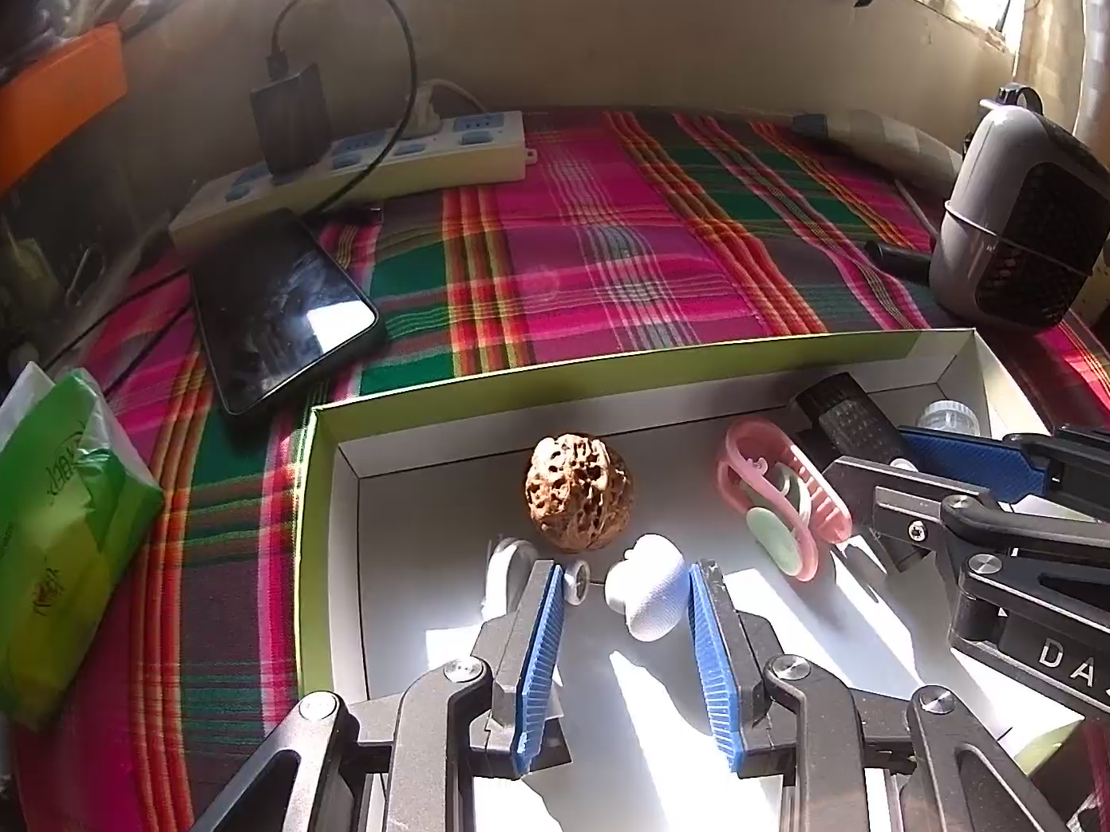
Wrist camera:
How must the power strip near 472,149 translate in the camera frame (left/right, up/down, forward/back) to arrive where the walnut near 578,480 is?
right by 7.7cm; down by 18.1cm; back by 12.0cm
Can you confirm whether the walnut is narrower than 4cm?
yes
